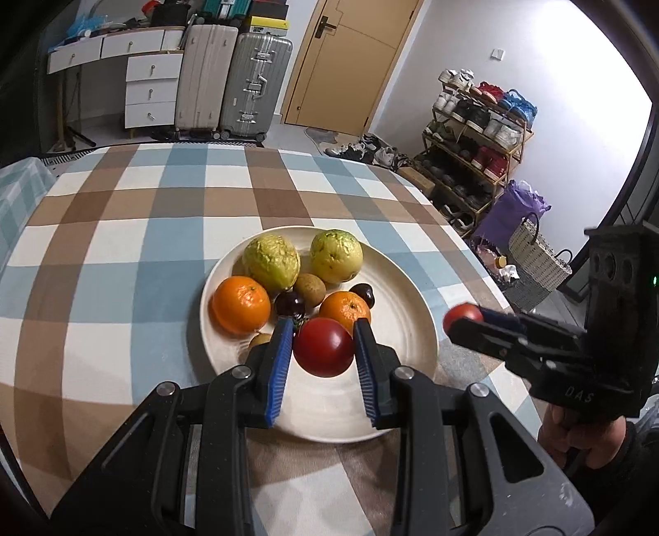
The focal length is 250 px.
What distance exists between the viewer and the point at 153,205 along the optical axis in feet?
0.802

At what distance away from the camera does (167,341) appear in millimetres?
157

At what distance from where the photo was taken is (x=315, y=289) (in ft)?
0.685

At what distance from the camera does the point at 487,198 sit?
55.32 inches

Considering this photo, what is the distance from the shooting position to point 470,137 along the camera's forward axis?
1427 mm

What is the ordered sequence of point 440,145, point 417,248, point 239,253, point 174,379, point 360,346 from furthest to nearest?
point 440,145
point 417,248
point 239,253
point 174,379
point 360,346

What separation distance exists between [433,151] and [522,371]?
2.033 metres

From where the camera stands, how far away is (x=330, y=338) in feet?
0.368

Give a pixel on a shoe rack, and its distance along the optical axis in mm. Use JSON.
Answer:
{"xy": [482, 136], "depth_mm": 1268}

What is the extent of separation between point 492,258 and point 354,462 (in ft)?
2.926

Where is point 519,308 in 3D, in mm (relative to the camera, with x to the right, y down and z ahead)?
(978, 248, 961)

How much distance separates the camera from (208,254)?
228 millimetres

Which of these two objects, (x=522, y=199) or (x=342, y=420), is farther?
(x=522, y=199)

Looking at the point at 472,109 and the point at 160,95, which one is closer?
the point at 160,95

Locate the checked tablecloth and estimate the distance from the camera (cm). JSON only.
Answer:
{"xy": [144, 231], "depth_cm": 21.6}

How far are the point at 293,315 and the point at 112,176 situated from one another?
324 mm

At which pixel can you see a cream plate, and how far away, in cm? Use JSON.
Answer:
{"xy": [416, 330], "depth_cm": 22.5}

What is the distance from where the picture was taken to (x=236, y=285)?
17.1cm

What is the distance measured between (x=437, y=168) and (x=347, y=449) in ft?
6.125

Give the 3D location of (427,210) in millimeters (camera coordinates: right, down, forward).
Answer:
(209, -95, 470)

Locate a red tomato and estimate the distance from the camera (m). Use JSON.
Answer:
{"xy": [324, 347], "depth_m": 0.110}
